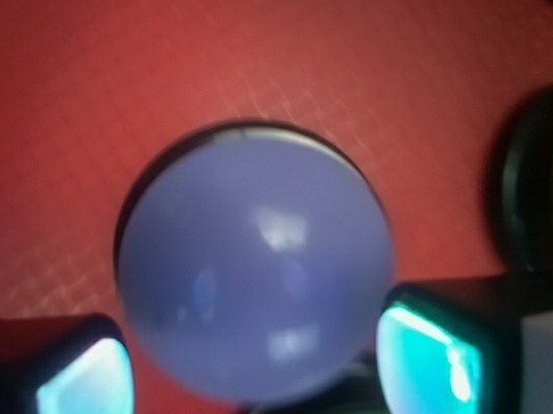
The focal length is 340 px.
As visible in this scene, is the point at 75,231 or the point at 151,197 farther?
the point at 75,231

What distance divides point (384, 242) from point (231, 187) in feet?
0.14

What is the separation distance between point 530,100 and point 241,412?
0.16 m

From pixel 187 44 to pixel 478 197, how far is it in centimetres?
11.7

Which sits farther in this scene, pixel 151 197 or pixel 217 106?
pixel 217 106

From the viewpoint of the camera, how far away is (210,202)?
82 millimetres

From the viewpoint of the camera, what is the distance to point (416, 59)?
0.12 metres

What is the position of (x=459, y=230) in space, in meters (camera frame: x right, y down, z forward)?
(0.068, 0.009, 0.126)

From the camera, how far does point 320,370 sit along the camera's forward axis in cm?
8.8

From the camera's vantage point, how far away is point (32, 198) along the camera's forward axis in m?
0.11

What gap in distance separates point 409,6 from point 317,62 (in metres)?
0.04

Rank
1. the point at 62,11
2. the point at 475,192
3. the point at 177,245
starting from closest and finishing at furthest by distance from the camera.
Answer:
the point at 177,245 → the point at 62,11 → the point at 475,192

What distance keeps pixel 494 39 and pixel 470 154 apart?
45 millimetres

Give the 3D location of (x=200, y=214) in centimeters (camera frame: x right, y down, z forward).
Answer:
(-1.8, 0.2, 8.2)

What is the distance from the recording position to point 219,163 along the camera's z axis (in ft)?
0.27

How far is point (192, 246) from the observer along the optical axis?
82mm

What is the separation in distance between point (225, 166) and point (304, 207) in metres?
0.02

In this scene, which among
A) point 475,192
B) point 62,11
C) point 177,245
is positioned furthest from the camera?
point 475,192

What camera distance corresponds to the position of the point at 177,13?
10.8 centimetres

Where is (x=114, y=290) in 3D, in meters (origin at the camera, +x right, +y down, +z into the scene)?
(-0.055, 0.028, 0.111)

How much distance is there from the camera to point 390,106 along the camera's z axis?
0.12 m

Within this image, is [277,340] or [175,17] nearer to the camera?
[277,340]

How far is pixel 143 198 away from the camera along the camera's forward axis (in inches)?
3.27
